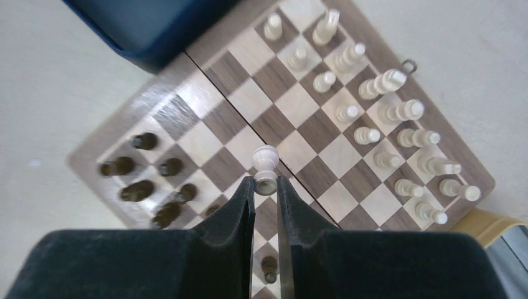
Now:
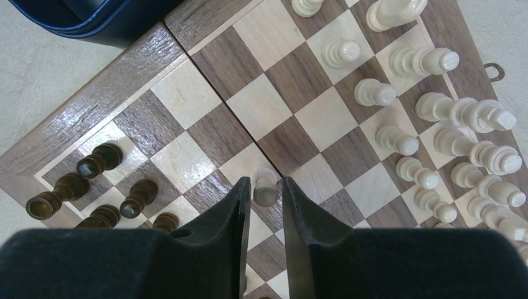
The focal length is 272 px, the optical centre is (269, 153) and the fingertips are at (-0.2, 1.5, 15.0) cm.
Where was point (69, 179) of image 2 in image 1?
[121, 158]
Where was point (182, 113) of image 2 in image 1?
[198, 108]
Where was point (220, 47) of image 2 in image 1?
[221, 63]
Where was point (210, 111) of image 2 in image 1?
[217, 105]
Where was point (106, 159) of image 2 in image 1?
[146, 144]
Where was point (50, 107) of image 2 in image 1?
[108, 114]
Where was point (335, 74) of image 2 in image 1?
[298, 74]
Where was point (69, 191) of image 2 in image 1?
[119, 170]
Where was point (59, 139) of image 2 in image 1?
[115, 133]
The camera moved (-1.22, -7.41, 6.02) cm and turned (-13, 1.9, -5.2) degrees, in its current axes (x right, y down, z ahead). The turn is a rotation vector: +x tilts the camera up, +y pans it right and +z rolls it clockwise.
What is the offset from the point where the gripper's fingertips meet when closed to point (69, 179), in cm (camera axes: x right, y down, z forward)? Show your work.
In image 1: (121, 158)
Lens distortion: small
Without the rotation = (121, 158) rotated by (13, -1.9, 5.2) degrees = (108, 80)
Shift in y = 80 - 179 = -99 px
Pixels from centre = 80 - 153 = -73 px
Depth = (focal length * move down - pixels from centre * move ahead) / shift = (272 * (-7.41) - (-73) * 6.02) / (-99) = (-2015.52 - (-439.46)) / (-99) = -1576.06 / (-99) = 15.9 cm
Right of the camera = (x - centre x) * depth / focal length = (69 - 269) * 15.9 / 272 = -11.7 cm
Down from the camera = (y - centre y) * depth / focal length = (179 - 153) * 15.9 / 272 = 1.5 cm
From the fingertips = (right, down, depth) - fingertips = (-11.7, 1.5, 15.9) - (-0.2, 1.5, 15.0) = (-11.5, 0.0, 0.9) cm
Between the fingers? no
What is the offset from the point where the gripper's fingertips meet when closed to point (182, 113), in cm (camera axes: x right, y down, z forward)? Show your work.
In image 1: (198, 108)
Lens distortion: small
Without the rotation = (198, 108) rotated by (13, -1.9, 5.2) degrees = (191, 33)
Shift in y = 33 - 113 = -80 px
Pixels from centre = 33 - 153 = -120 px
Depth = (focal length * move down - pixels from centre * move ahead) / shift = (272 * (-7.41) - (-120) * 6.02) / (-80) = (-2015.52 - (-722.4)) / (-80) = -1293.12 / (-80) = 16.2 cm
Right of the camera = (x - centre x) * depth / focal length = (182 - 269) * 16.2 / 272 = -5.2 cm
Down from the camera = (y - centre y) * depth / focal length = (113 - 153) * 16.2 / 272 = -2.4 cm
From the fingertips = (right, down, depth) - fingertips = (-5.2, -2.4, 16.2) - (-0.2, 1.5, 15.0) = (-5.0, -3.9, 1.2) cm
Between the fingers? no
